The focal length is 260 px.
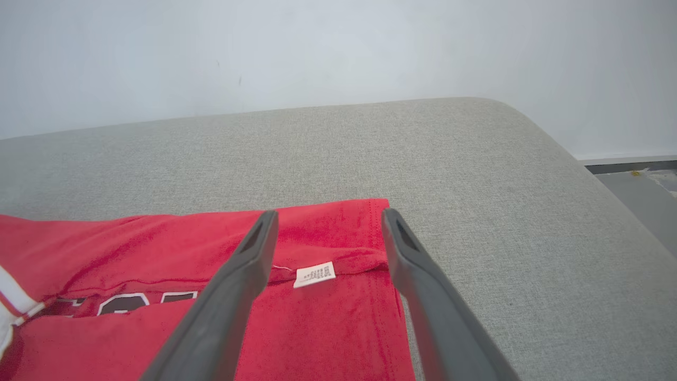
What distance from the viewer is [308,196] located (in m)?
0.261

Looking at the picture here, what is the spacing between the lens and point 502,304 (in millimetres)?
190

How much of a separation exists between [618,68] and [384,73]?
0.515 meters

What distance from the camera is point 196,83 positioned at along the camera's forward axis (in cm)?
52.4

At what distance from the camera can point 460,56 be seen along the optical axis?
51.4 cm

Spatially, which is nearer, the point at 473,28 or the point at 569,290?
the point at 569,290

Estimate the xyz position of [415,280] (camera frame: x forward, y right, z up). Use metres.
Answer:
(0.078, 0.023, -0.022)

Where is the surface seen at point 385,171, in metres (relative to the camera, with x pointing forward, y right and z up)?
(0.285, 0.050, 0.041)

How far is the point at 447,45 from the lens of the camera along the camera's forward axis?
499 mm

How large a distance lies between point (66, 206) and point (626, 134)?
113.7cm

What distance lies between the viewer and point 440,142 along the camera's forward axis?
32.5 cm

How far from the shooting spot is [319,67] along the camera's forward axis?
518mm

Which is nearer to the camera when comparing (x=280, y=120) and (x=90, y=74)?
(x=280, y=120)

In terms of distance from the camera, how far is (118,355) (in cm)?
15.8

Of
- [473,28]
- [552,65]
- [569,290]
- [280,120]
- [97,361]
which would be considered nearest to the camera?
[97,361]

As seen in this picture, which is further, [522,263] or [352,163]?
[352,163]

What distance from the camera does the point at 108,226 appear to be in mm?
218

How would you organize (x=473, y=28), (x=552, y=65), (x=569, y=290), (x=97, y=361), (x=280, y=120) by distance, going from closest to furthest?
(x=97, y=361), (x=569, y=290), (x=280, y=120), (x=473, y=28), (x=552, y=65)

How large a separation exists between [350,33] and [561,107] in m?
0.522

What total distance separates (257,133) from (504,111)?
37.6cm

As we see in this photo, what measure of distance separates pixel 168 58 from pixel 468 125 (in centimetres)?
55.6

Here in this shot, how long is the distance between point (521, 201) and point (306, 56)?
1.487 ft

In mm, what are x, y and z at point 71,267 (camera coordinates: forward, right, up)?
(186, -203, -45)
